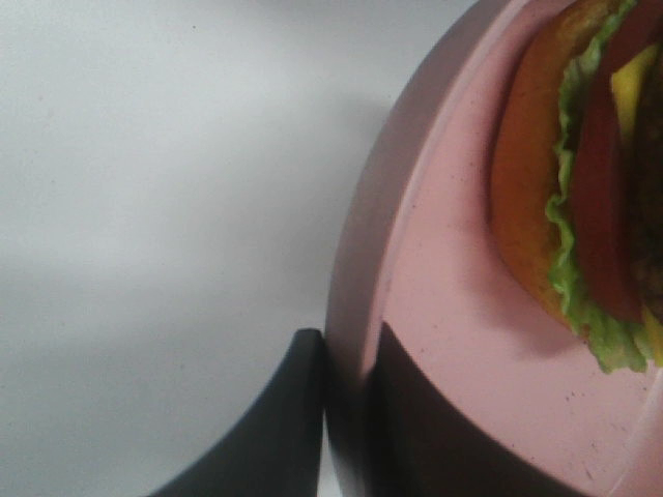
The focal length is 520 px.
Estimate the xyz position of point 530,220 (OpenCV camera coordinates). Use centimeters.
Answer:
(5.3, -0.3, 13.9)

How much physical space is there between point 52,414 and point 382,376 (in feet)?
0.527

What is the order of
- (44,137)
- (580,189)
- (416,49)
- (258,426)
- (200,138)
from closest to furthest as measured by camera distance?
(258,426)
(580,189)
(44,137)
(200,138)
(416,49)

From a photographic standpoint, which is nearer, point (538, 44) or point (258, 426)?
point (258, 426)

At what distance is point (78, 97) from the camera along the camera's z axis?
0.583 ft

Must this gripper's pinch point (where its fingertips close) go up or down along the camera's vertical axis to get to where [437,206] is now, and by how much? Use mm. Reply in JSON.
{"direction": "up", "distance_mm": 37}

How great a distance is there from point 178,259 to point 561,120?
0.499 feet

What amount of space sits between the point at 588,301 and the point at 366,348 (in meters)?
0.079

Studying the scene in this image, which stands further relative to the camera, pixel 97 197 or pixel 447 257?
pixel 97 197

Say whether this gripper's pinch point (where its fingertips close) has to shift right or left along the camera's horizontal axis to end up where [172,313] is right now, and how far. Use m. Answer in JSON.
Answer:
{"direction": "left", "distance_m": 0.067}

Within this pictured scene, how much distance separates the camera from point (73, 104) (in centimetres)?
17.7

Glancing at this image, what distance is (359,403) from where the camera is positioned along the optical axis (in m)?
0.090

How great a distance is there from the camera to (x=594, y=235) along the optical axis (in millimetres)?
128

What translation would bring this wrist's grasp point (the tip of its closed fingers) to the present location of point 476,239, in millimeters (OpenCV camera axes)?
(40, -28, 24)

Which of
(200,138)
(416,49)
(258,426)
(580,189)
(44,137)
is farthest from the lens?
(416,49)

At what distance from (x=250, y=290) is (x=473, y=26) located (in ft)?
0.560

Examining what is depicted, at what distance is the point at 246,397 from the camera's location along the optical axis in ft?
0.836

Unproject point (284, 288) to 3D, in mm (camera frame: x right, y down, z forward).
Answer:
(-24, 29, 255)

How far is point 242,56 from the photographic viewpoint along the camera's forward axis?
21.4 cm

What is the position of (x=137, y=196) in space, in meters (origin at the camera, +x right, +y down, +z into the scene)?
(-0.074, -0.013, 0.198)

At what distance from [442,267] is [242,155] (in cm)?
11.8

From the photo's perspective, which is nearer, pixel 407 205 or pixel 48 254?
pixel 407 205

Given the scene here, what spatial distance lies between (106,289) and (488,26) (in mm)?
165

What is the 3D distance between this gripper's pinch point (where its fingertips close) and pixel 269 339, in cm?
14.1

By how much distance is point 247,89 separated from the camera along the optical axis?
21.9cm

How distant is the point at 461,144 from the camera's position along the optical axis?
13.7 centimetres

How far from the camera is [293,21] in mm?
227
